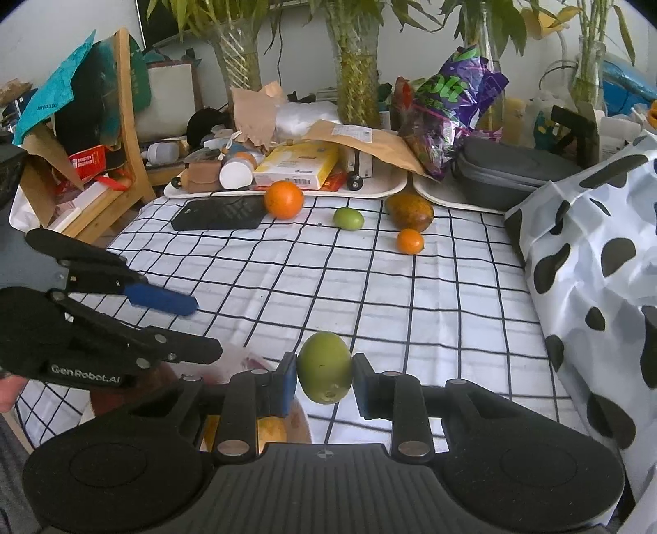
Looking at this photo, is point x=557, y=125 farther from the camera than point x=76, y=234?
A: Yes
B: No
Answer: B: No
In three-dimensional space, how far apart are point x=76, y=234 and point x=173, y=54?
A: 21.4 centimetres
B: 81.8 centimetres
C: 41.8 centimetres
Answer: B: 81.8 centimetres
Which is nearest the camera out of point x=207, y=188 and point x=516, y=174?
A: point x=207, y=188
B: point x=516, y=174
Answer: B: point x=516, y=174
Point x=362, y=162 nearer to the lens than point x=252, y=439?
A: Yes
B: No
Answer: B: No
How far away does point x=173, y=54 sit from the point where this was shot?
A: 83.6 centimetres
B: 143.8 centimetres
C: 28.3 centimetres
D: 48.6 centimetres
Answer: A: 83.6 centimetres
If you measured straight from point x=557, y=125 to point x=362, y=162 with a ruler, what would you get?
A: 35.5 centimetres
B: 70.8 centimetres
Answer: A: 35.5 centimetres
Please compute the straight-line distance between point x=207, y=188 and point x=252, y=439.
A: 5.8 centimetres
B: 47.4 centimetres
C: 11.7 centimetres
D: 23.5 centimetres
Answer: B: 47.4 centimetres
